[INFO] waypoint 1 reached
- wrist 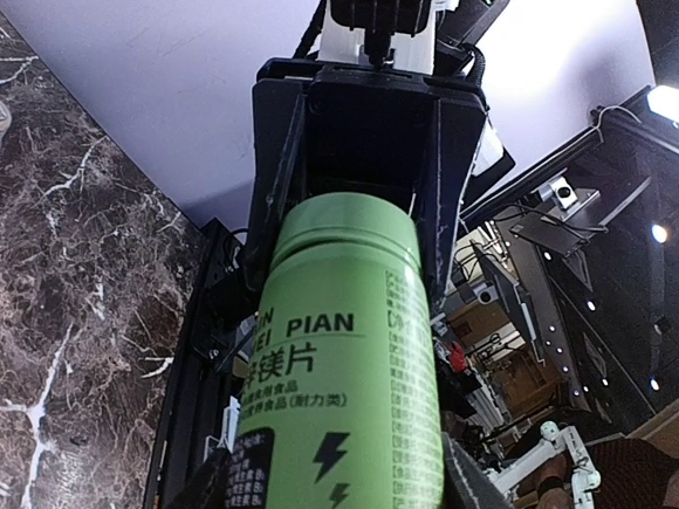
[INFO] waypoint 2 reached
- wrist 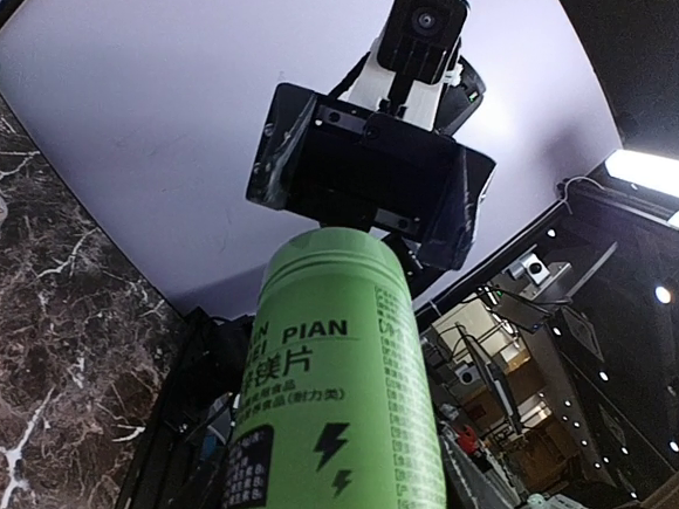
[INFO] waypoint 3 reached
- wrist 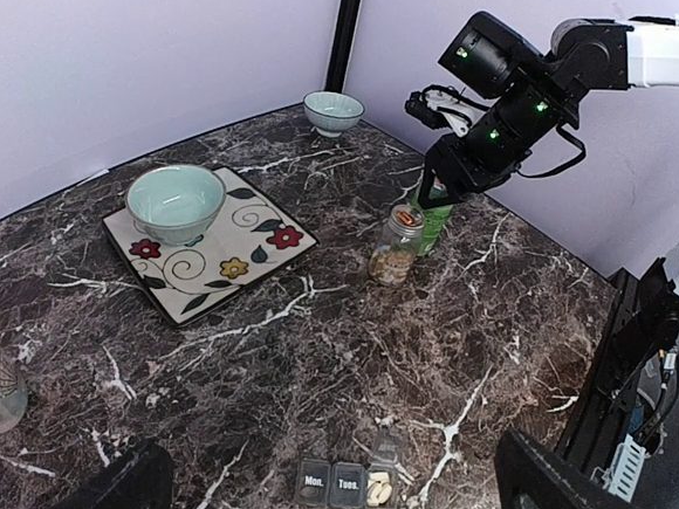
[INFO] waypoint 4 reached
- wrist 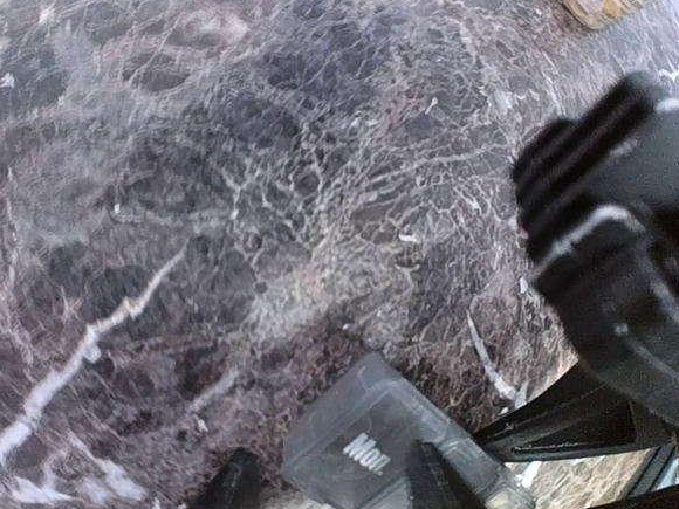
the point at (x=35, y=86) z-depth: 8.6 cm.
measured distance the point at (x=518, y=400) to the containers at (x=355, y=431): 8.7 cm.
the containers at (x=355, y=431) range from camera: 9.2 cm.
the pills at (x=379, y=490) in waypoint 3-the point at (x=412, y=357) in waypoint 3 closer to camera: The pills at (x=379, y=490) in waypoint 3.
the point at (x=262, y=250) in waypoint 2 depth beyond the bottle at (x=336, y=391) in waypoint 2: 63.8 cm.
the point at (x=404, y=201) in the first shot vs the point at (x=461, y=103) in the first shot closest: The point at (x=461, y=103) in the first shot.
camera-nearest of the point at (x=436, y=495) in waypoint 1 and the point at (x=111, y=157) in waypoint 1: The point at (x=436, y=495) in waypoint 1.
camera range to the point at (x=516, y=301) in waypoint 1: 69.1 cm.
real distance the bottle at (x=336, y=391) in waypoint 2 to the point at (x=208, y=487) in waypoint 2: 3.7 cm.
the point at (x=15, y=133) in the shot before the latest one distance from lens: 41.4 cm.
